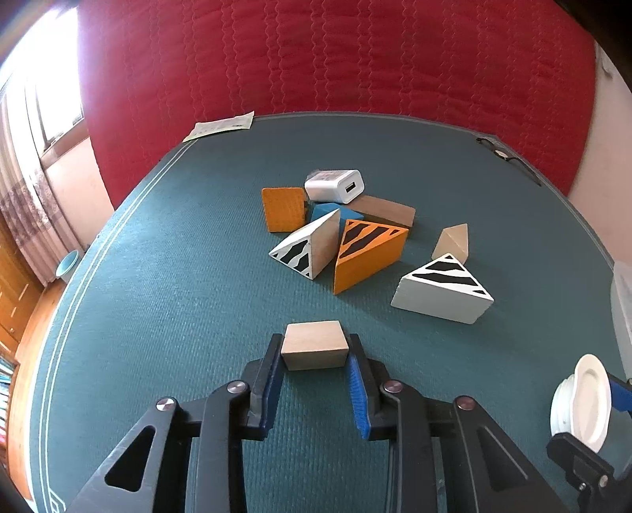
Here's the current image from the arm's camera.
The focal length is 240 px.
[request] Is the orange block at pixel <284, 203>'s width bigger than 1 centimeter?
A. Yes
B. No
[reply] A
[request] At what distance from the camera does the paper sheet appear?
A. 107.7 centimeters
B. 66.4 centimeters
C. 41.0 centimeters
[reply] C
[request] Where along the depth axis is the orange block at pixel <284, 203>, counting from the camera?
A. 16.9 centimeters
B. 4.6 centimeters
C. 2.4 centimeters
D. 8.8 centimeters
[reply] A
